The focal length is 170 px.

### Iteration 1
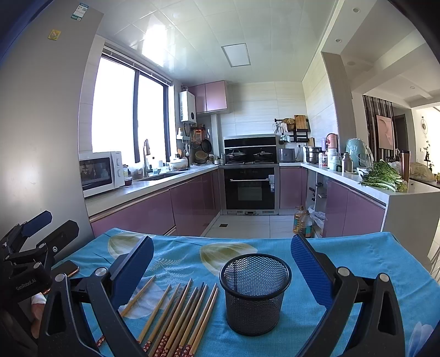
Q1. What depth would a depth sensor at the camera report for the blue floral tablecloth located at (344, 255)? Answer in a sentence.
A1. Relative to the camera, the blue floral tablecloth located at (344, 255) sits at a depth of 29.0 cm.

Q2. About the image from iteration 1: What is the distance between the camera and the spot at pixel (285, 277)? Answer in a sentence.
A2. Along the camera's viewing axis, the spot at pixel (285, 277) is 17.5 cm out.

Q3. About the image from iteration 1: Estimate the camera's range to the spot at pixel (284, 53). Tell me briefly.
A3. The depth of the spot at pixel (284, 53) is 148.9 cm.


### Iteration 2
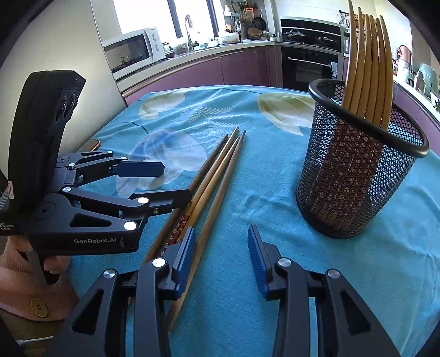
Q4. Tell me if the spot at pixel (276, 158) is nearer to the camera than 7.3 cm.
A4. no


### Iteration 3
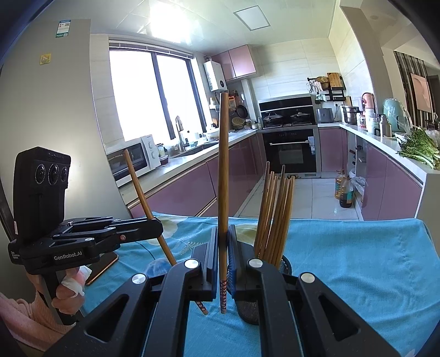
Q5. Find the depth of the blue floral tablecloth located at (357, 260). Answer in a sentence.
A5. Seen from the camera, the blue floral tablecloth located at (357, 260) lies at a depth of 22.2 cm.

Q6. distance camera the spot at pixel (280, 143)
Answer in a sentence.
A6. The distance between the lens and the spot at pixel (280, 143) is 221.0 cm.

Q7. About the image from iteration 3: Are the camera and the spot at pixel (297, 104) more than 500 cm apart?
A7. no


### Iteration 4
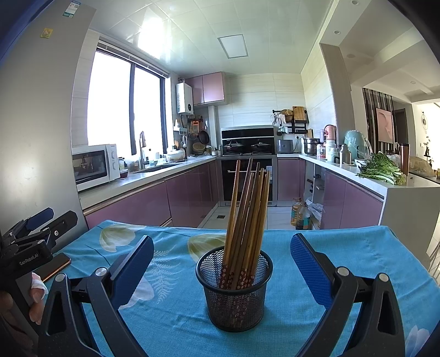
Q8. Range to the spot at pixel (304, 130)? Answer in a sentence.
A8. The camera depth at the spot at pixel (304, 130) is 245.2 cm.

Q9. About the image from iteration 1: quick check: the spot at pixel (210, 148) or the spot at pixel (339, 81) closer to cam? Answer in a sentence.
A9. Of the two, the spot at pixel (210, 148) and the spot at pixel (339, 81), the one nearest the camera is the spot at pixel (339, 81).

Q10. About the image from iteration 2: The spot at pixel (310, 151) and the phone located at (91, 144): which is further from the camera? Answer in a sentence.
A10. Seen from the camera, of the spot at pixel (310, 151) and the phone located at (91, 144) the further one is the phone located at (91, 144).

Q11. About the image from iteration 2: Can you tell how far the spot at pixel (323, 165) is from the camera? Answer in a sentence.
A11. The camera is separated from the spot at pixel (323, 165) by 10.4 cm.

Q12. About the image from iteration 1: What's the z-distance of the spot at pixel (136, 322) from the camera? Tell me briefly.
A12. The spot at pixel (136, 322) sits 18.1 cm from the camera.

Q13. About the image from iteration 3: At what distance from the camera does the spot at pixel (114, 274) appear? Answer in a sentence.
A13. The spot at pixel (114, 274) is at a depth of 34.2 cm.

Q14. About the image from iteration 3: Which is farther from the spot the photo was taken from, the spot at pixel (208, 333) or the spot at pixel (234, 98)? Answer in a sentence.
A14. When the spot at pixel (208, 333) and the spot at pixel (234, 98) are compared by camera distance, the farther is the spot at pixel (234, 98).

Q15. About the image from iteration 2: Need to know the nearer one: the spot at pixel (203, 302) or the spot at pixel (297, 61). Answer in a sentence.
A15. Depth-wise, of the spot at pixel (203, 302) and the spot at pixel (297, 61), the nearer is the spot at pixel (203, 302).

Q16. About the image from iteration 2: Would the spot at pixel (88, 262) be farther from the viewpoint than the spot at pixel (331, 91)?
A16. yes

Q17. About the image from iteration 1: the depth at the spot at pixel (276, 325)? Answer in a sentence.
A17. The estimated depth of the spot at pixel (276, 325) from the camera is 17.6 cm.

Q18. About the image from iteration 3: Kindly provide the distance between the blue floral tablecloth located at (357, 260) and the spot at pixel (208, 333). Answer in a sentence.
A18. Taking depth into account, the blue floral tablecloth located at (357, 260) and the spot at pixel (208, 333) are 29.5 cm apart.

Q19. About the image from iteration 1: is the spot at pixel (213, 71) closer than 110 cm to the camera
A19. no

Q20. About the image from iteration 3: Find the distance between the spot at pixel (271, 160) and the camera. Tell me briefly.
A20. The spot at pixel (271, 160) sits 238.5 cm from the camera.

